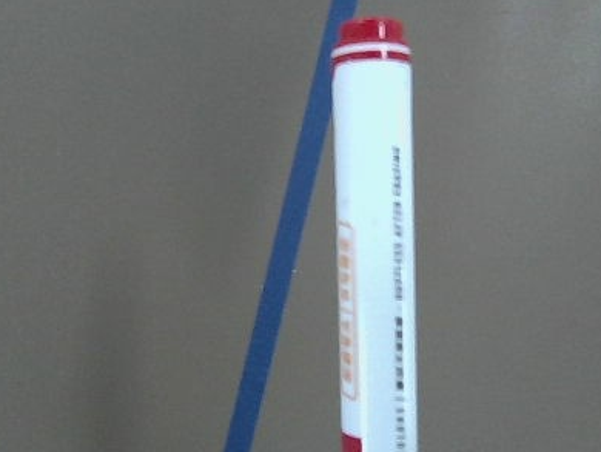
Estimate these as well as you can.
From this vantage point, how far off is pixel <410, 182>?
0.118 m
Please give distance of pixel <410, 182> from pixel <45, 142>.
0.210 m
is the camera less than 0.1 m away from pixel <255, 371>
nope
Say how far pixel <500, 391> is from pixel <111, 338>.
0.152 m
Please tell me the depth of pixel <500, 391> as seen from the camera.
0.272 m
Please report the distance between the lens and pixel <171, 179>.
0.284 m
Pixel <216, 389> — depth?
0.281 m
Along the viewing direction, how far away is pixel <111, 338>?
0.284 m
